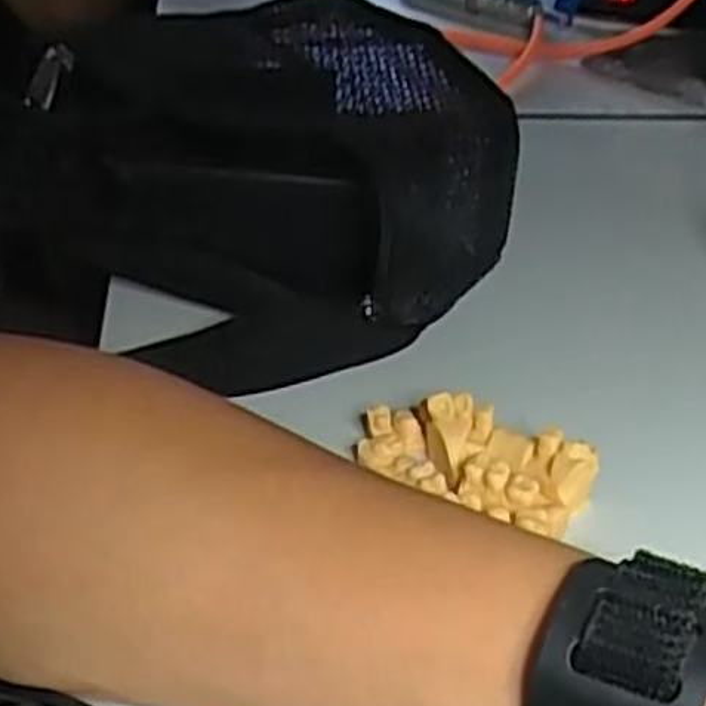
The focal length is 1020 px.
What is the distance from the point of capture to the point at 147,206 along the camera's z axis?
17.19 inches

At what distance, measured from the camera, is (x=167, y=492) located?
9.34 inches

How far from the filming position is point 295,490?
0.242 metres

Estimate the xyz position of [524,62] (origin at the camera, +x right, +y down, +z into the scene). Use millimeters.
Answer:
(108, -174, 666)

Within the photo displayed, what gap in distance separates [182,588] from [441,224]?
7.95 inches

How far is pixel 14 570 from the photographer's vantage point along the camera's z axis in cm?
24.2

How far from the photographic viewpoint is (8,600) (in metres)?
0.244

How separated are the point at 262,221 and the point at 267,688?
8.96 inches

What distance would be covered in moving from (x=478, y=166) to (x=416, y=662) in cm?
22.9

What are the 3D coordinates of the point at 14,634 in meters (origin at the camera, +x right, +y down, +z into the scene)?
(-0.082, 0.069, 0.246)

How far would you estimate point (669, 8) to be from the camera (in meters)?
0.636

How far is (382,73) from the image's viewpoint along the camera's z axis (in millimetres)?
456

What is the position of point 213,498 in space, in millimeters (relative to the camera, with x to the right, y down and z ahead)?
(-32, 34, 238)

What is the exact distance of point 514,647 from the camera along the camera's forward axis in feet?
0.687

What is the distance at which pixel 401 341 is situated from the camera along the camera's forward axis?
388 mm
